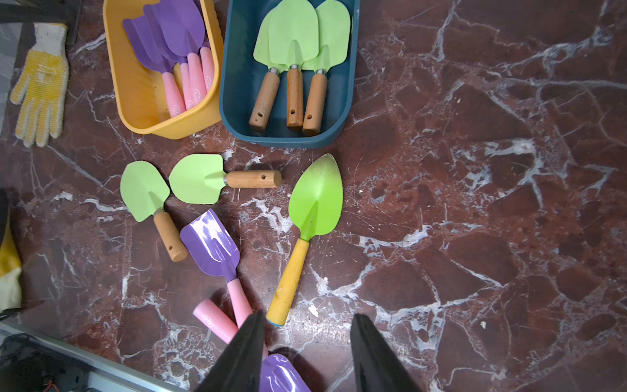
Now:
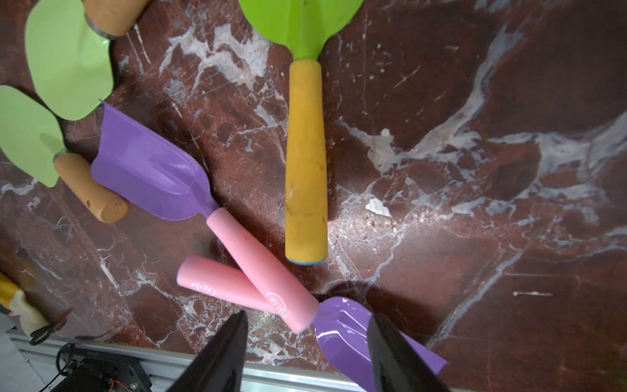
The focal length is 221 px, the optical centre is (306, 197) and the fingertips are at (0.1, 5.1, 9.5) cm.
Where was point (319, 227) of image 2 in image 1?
[286, 309]
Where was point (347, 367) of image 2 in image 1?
out of view
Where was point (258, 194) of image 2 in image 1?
[260, 279]
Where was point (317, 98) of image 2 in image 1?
[304, 256]
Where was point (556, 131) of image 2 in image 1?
[382, 306]
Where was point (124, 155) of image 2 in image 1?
[201, 231]
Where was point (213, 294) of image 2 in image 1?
[211, 327]
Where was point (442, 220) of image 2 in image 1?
[338, 328]
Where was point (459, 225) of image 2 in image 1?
[345, 333]
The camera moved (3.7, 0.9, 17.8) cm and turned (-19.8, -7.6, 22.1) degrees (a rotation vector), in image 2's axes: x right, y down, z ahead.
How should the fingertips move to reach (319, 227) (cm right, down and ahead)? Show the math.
Match in image 1: (286, 309)
Lens distortion: small, but non-square pixels can throw off triangulation
Estimated depth ≈ 12.2 cm
Right of the camera ≈ 0.7 cm
Down from the camera ≈ 1.5 cm
Offset = (right, down, depth) - fingertips = (0.7, 1.5, 12.2) - (0.1, 5.1, 9.5) = (0.6, -3.6, 2.7) cm
Would closing now pinch that exact spot? no
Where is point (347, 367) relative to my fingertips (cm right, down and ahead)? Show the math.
Match in image 1: out of view, so can't triangulate
Estimated depth ≈ 17.7 cm
Right of the camera ≈ 3.4 cm
Down from the camera ≈ 12.7 cm
Offset = (right, down, depth) - fingertips = (3.4, 12.7, 17.7) - (0.1, 5.1, 9.5) = (3.3, 7.6, 8.2) cm
Would closing now pinch that exact spot? no
